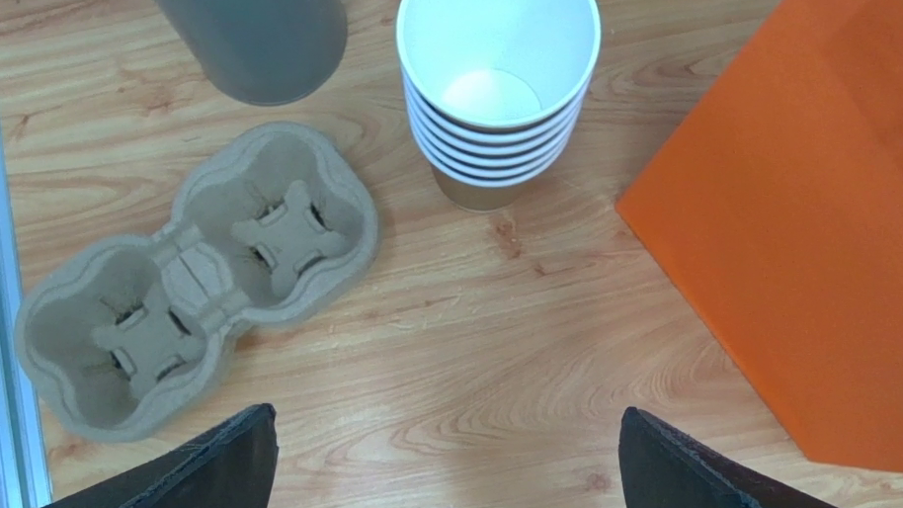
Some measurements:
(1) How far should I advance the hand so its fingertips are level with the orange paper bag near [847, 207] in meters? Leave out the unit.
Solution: 0.115
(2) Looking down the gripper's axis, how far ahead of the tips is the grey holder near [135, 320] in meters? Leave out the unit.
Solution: 0.182
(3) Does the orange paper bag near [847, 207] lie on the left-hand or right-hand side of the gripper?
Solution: right
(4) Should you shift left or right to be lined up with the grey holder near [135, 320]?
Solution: left
